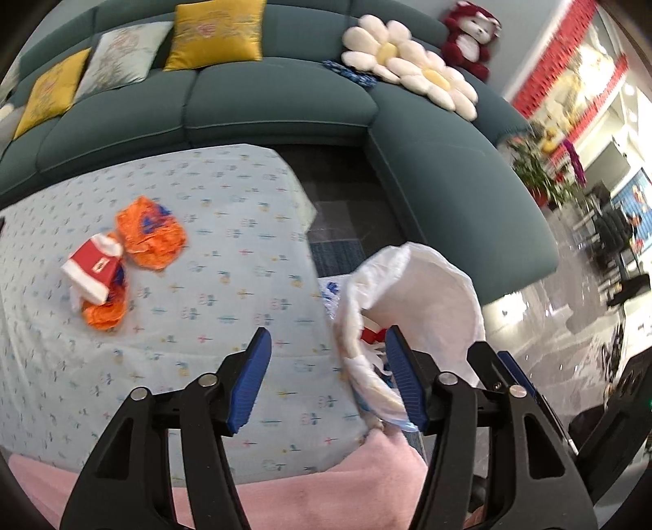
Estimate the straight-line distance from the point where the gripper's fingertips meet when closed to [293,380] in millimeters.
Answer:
183

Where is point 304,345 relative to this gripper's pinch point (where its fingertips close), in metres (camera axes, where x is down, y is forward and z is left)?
(0.065, 0.171, 0.028)

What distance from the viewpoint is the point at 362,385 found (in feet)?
0.893

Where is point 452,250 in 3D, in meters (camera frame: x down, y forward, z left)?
(-0.037, 0.583, -0.318)

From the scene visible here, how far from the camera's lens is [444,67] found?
3.234ft

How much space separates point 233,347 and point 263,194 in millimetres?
248

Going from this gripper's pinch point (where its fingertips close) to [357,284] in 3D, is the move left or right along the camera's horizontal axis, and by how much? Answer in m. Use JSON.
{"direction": "right", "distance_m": 0.038}

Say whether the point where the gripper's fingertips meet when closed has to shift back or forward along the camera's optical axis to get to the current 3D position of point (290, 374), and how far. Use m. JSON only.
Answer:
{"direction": "forward", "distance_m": 0.149}

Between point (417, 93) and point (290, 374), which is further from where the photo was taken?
point (417, 93)

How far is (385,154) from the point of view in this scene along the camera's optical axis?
2.545 feet

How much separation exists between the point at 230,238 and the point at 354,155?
3.457 feet

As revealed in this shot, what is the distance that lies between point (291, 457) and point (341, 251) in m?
0.747

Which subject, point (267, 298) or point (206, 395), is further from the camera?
point (267, 298)

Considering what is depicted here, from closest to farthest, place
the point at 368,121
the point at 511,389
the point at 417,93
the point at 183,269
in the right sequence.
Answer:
the point at 511,389 < the point at 183,269 < the point at 368,121 < the point at 417,93

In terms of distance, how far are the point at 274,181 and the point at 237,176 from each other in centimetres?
6.8

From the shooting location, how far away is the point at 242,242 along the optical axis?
0.347 metres

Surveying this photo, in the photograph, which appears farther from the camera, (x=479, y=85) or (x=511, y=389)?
(x=479, y=85)

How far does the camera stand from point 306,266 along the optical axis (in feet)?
1.162

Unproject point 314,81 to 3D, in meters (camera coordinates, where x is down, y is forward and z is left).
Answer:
(-0.692, 0.763, 0.047)

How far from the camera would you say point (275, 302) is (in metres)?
0.319

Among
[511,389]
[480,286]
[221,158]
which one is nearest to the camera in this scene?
[511,389]

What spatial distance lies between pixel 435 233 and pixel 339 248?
386mm

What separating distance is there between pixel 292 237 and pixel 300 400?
22.9cm

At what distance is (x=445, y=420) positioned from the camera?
0.060 metres

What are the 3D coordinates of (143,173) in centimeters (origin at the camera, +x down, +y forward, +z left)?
(-17.4, 36.0, 34.9)

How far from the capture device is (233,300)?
305mm

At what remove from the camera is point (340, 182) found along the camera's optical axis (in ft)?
3.595
